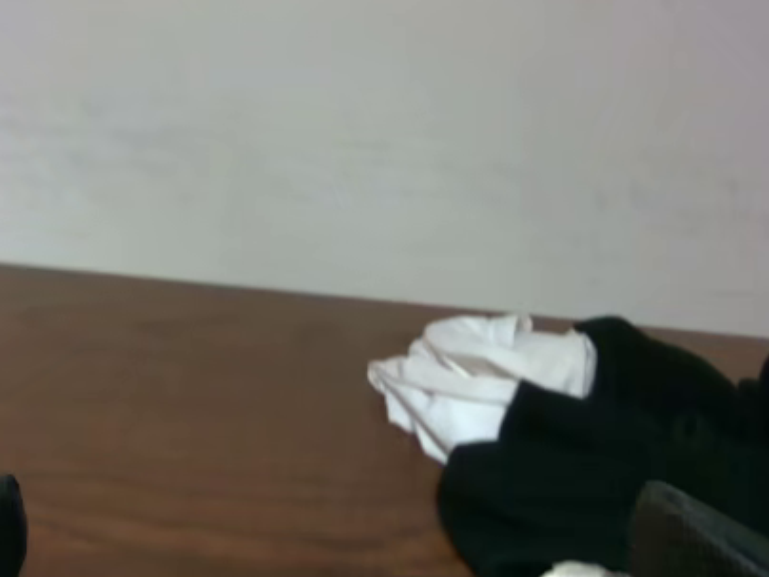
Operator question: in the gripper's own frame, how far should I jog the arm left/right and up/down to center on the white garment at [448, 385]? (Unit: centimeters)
7.9 centimeters right, then 14.6 centimeters down.
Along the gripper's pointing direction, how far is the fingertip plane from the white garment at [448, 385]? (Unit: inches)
About 10.9 inches.
